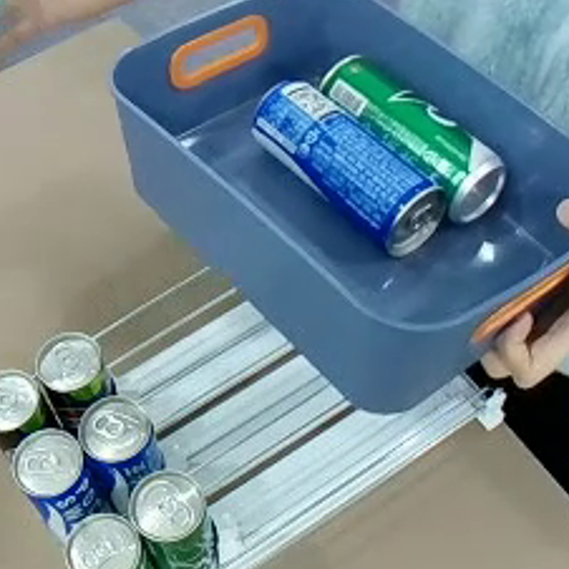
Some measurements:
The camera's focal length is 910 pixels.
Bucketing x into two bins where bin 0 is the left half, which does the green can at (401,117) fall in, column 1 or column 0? column 1
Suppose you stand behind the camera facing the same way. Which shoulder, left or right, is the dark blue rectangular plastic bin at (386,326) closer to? right
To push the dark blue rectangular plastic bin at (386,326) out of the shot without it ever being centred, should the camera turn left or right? left
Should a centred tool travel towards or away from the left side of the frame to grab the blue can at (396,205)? away from
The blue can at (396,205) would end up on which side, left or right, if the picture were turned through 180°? left
